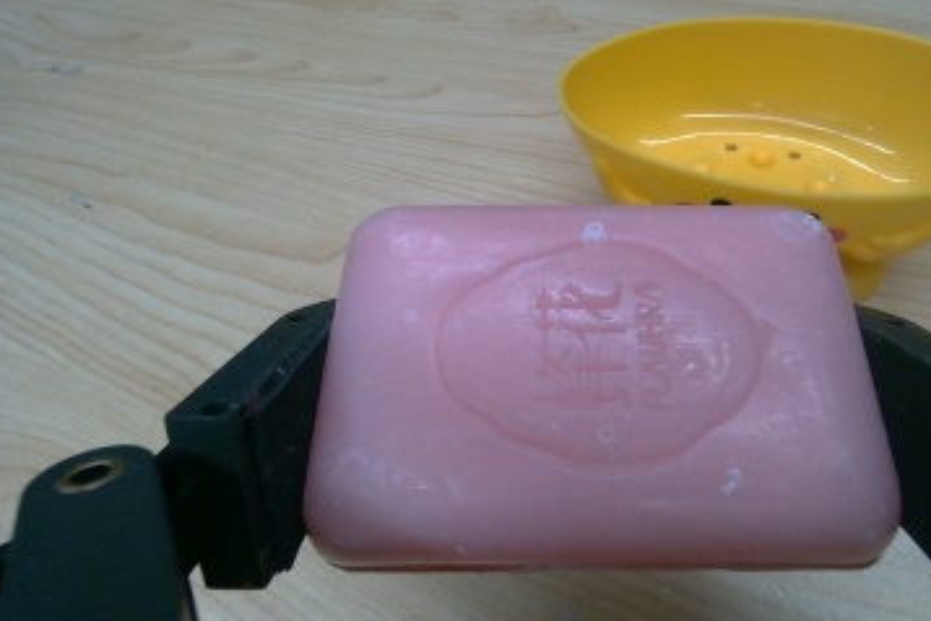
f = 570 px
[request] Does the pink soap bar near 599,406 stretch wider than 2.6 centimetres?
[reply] yes
